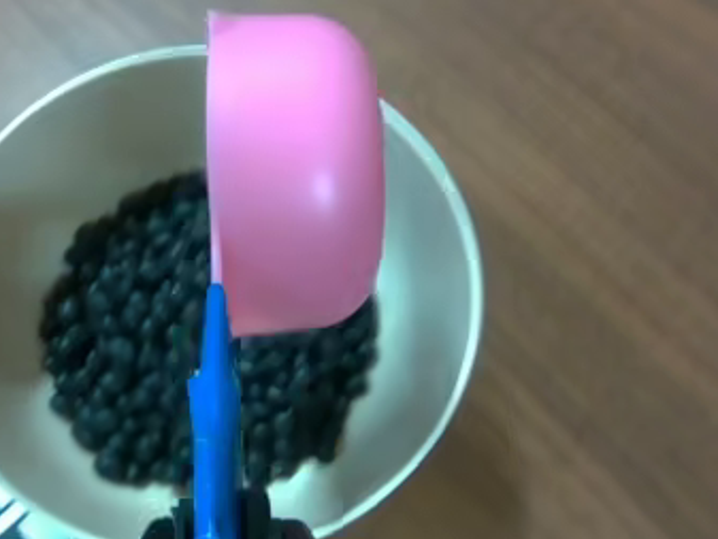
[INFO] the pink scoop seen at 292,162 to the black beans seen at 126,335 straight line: 14.0 cm
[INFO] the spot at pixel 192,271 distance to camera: 24.9 cm
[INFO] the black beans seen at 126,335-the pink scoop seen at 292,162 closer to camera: the pink scoop
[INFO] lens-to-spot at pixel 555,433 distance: 30.5 cm
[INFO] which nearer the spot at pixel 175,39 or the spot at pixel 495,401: the spot at pixel 495,401
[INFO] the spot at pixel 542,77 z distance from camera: 37.9 cm
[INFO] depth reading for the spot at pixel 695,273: 34.4 cm
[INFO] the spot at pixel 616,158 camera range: 36.4 cm
